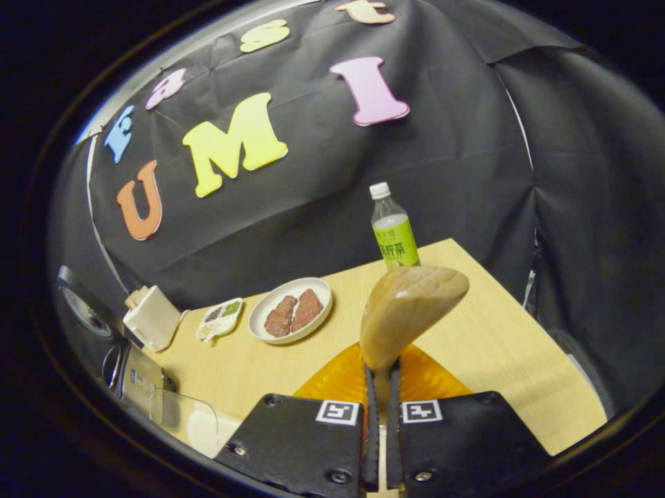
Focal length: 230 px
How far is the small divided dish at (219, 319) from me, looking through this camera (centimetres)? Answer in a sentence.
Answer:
The small divided dish at (219, 319) has a depth from the camera of 52.0 centimetres.
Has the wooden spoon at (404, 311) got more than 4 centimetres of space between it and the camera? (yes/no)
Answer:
yes
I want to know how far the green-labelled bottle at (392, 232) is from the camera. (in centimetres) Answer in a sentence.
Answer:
Seen from the camera, the green-labelled bottle at (392, 232) lies at a depth of 32.1 centimetres.
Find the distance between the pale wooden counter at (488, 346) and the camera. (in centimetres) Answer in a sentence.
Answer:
Relative to the camera, the pale wooden counter at (488, 346) sits at a depth of 19.5 centimetres.
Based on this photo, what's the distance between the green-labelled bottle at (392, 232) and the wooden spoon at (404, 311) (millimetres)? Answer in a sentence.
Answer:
A string stretched from the green-labelled bottle at (392, 232) to the wooden spoon at (404, 311) would measure 258 millimetres.
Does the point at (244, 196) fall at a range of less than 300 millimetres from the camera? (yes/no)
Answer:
no
